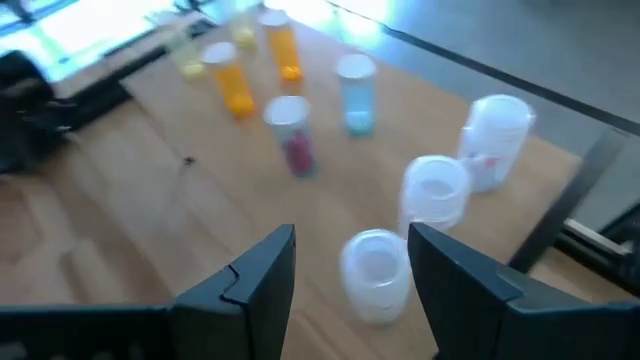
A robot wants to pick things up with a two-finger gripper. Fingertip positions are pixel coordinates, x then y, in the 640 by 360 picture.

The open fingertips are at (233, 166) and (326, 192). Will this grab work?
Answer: No

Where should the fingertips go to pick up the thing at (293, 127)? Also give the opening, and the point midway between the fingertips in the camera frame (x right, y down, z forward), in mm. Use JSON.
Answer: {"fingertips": [[262, 152], [327, 132]], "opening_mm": 48, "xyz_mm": [-22, -27, 229]}

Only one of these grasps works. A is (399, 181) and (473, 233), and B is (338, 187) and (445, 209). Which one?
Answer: A

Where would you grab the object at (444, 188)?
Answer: [[384, 194], [480, 222]]

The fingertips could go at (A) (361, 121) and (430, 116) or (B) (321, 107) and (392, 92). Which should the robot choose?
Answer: B

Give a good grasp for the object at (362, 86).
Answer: [[326, 102], [389, 96]]

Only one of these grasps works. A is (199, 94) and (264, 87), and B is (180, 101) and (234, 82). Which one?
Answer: A

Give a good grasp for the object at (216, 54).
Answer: [[205, 94], [257, 74]]

